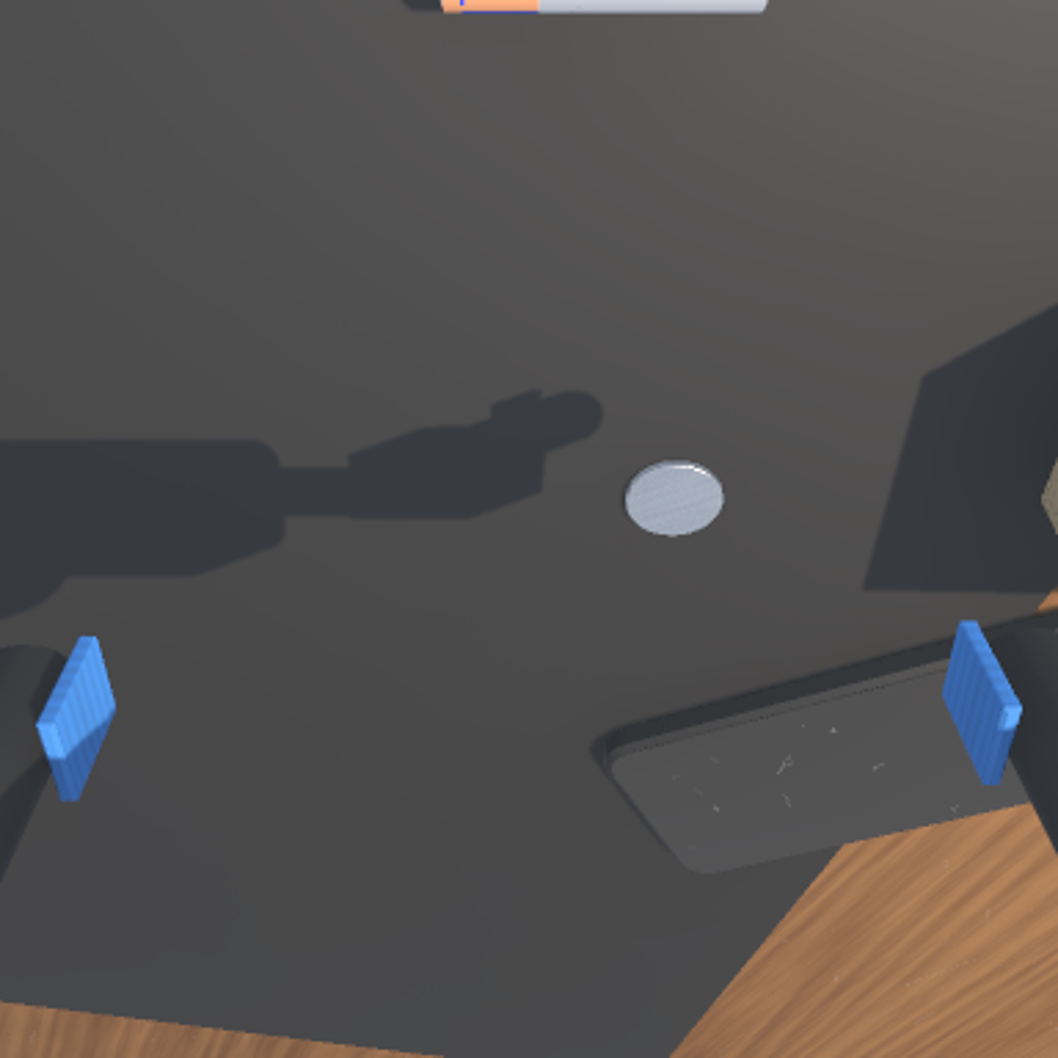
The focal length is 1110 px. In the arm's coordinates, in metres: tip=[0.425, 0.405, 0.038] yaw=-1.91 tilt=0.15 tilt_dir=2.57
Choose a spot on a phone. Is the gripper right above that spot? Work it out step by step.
Phone: pixel (833, 756)
Going straight down, the gripper lands at: (539, 259)
Error right in the picture ≈ 0.079 m
Error up in the picture ≈ -0.150 m
Picture right, in the arm's axes = (cos(yaw), sin(yaw)) = (cos(-1.91), sin(-1.91)) = (-0.333, -0.943)
Picture up, in the arm's axes = (-sin(yaw), cos(yaw)) = (0.943, -0.333)
Move = error right × picture right + error up × picture up = 0.079 × (-0.333, -0.943) + (-0.150) × (0.943, -0.333) = (-0.168, -0.025) m
New position = tip + move = (0.425, 0.405) + (-0.168, -0.025) = (0.257, 0.380) m
Distance to move = √((-0.168)² + (-0.025)²) = 0.170 m
Lined up (within 0.02 m)? 0.170 ≥ 0.02, so no
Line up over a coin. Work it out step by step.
Coin: pixel (673, 497)
Going straight down, the gripper lands at: (539, 259)
Error right in the picture ≈ 0.030 m
Error up in the picture ≈ -0.061 m
Picture right, in the arm's axes = (cos(yaw), sin(yaw)) = (cos(-1.91), sin(-1.91)) = (-0.333, -0.943)
Picture up, in the arm's axes = (-sin(yaw), cos(yaw)) = (0.943, -0.333)
Move = error right × picture right + error up × picture up = 0.030 × (-0.333, -0.943) + (-0.061) × (0.943, -0.333) = (-0.068, -0.008) m
New position = tip + move = (0.425, 0.405) + (-0.068, -0.008) = (0.357, 0.397) m
Distance to move = √((-0.068)² + (-0.008)²) = 0.068 m
Lined up already (within 0.02 m)? 0.068 ≥ 0.02, so no
